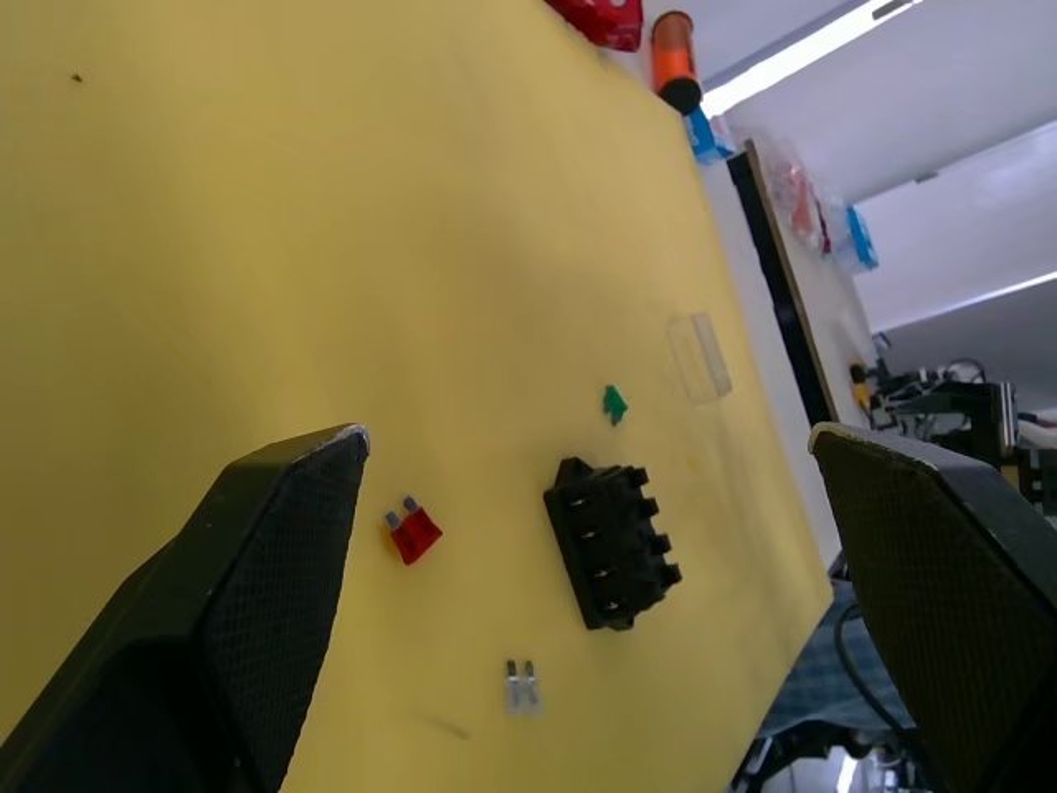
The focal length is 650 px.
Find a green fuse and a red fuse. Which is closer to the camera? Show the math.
Green fuse: pixel (615, 405), depth ≈ 34.7 cm
Red fuse: pixel (417, 532), depth ≈ 21.0 cm
Comparison: 21.0 < 34.7
Closer to the camera: red fuse
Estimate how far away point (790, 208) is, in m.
1.197
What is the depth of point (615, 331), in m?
0.382
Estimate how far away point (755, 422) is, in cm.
55.6
